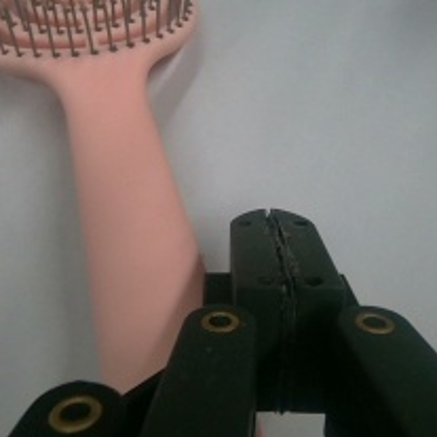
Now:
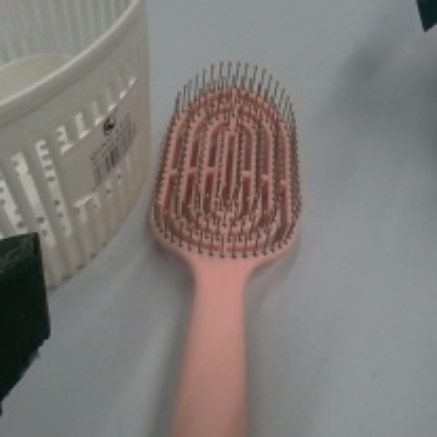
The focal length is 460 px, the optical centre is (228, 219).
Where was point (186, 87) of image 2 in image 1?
out of view
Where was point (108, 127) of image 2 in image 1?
out of view
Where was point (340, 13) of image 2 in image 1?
out of view
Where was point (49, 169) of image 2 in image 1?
out of view
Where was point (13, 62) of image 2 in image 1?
out of view
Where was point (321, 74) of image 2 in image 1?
out of view
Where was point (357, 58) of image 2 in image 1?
out of view
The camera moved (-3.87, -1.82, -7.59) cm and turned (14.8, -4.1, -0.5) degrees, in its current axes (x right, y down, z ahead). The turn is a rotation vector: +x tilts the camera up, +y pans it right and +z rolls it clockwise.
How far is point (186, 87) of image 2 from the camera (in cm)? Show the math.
Match in image 1: out of view, so can't triangulate
Estimated depth ≈ 30.0 cm
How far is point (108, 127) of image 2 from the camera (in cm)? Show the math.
Match in image 1: out of view, so can't triangulate
Estimated depth ≈ 16.7 cm
